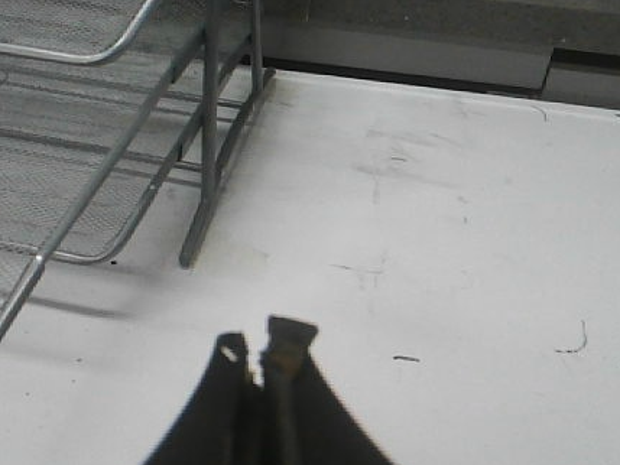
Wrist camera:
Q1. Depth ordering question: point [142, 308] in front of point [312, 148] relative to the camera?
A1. Yes

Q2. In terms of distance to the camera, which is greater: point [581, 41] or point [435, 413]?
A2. My answer is point [581, 41].

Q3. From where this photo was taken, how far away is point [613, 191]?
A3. Close to 585 mm.

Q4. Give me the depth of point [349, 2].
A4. I'd say 641 mm.

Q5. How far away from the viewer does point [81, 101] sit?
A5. 604 mm, roughly.

